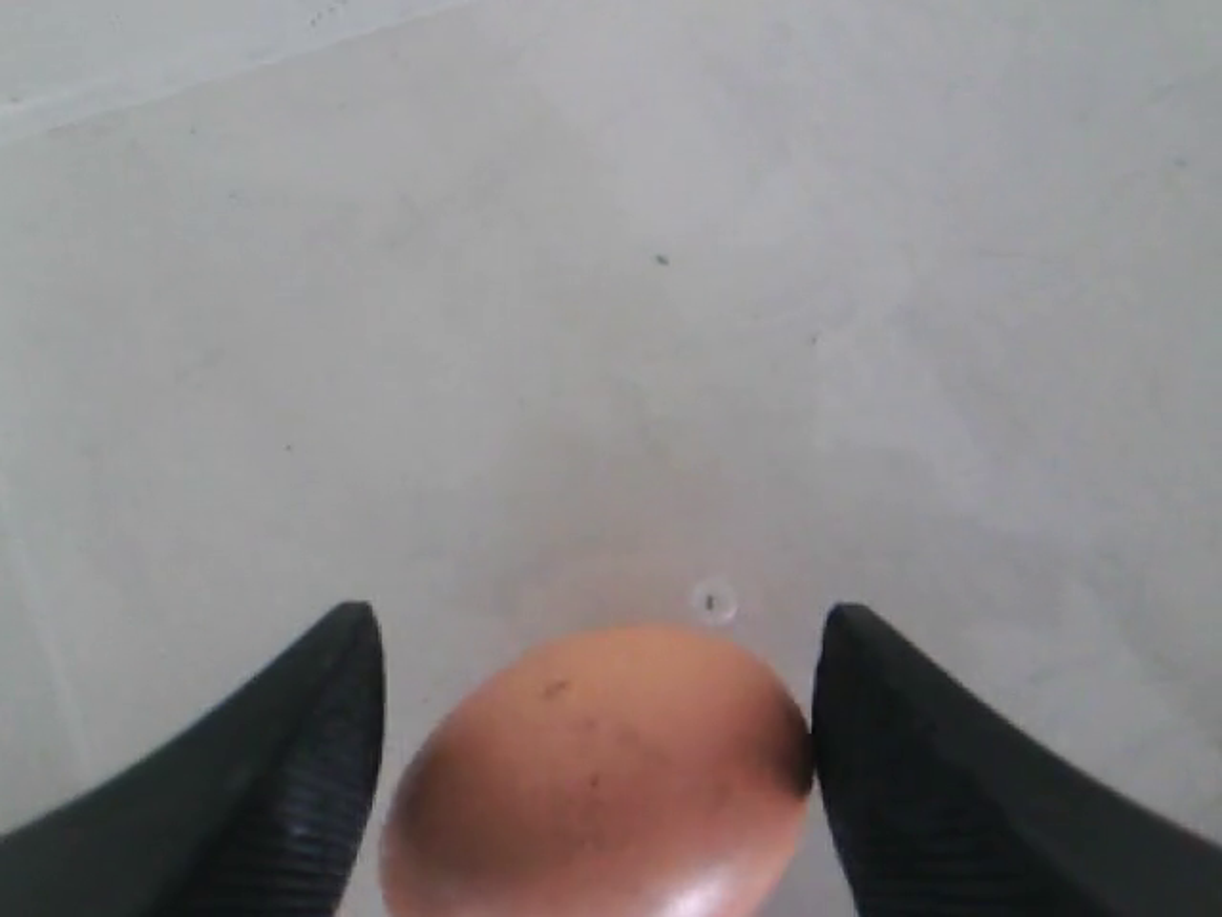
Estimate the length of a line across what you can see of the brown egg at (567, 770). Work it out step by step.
True size ≈ 4.8 cm
Opposite edges: (407, 770), (810, 770)
Size in pixels = 810 - 407 = 403 px
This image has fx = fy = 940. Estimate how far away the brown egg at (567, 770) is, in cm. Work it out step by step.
Distance from the camera = focal length * true size / size in pixels = 940 * 4.8 / 403 = 11.2 cm
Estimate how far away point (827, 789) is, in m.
0.114
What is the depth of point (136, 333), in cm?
16.4
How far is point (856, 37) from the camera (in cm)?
14.3
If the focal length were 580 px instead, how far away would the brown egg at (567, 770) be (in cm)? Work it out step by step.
Distance from the camera = focal length * true size / size in pixels = 580 * 4.8 / 403 = 6.9 cm
